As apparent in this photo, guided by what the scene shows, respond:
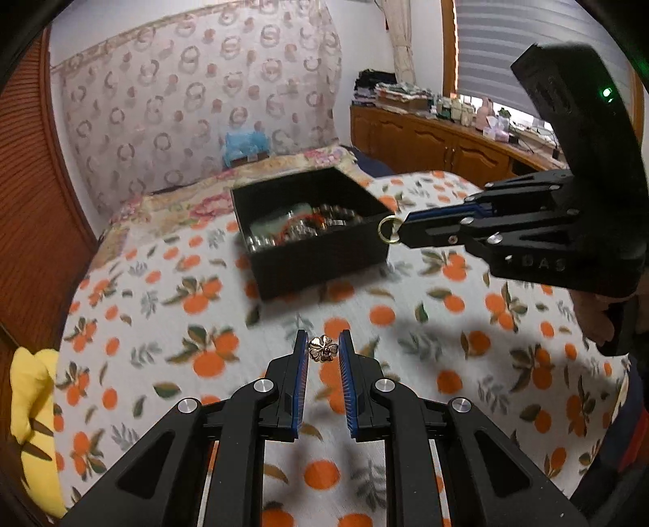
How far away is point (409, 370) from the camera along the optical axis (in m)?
0.16

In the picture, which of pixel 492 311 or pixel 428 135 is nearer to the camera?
pixel 492 311

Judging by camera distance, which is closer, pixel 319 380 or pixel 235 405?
pixel 235 405

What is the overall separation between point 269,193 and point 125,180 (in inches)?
79.41

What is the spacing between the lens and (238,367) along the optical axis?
6.65 inches

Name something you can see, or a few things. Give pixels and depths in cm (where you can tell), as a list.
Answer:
- ring [386, 228]
- small gold flower-shaped brooch [323, 349]: 12.5 cm

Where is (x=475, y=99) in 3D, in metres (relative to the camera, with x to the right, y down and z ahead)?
(1.117, -1.309, 1.236)

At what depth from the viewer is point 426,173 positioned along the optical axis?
0.41 meters

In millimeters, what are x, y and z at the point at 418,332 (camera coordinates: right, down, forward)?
(76, 45, 186)

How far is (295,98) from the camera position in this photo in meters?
1.66

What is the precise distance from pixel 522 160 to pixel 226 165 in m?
1.94

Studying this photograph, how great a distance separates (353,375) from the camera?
0.271 ft

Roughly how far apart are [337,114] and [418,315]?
226.2 centimetres

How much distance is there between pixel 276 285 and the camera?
0.20 metres

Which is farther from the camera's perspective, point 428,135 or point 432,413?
point 428,135

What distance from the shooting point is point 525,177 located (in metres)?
0.13

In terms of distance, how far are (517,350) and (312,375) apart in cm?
17.8

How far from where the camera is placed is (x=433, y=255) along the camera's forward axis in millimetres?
252
